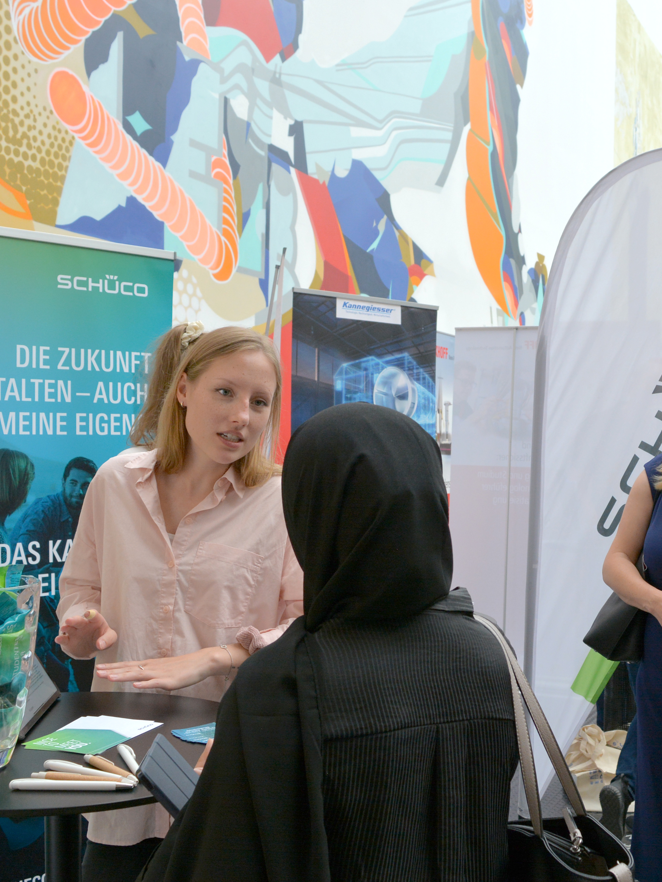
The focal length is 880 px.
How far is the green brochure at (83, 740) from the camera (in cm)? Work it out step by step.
Edge pixels: (25, 745), (128, 737)
Physical size ≈ 17.7 cm
Apparent size = √((128 − 25)² + (745 − 737)²) = 103 px
Depth = focal length × physical size ÷ apparent size = 880 × 17.7 ÷ 103 = 151.2 cm
